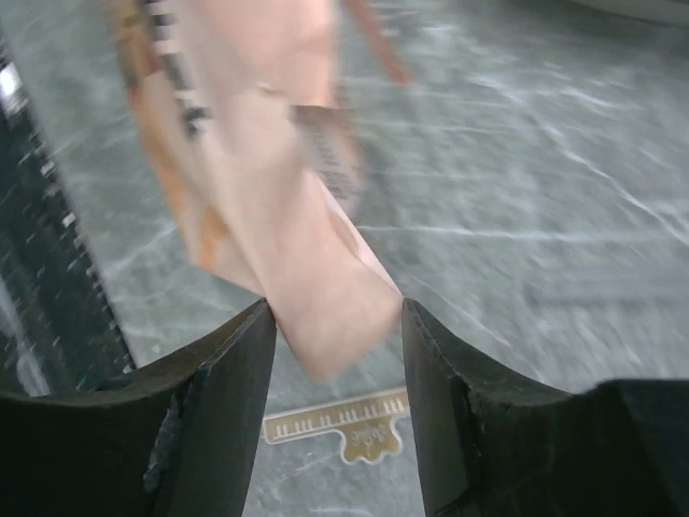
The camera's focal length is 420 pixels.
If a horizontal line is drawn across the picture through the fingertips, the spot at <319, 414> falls below it.
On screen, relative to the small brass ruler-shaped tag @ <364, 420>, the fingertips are higher.
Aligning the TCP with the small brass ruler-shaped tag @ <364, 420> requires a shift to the right.
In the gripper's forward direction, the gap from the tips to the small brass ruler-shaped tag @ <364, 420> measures 28 mm.
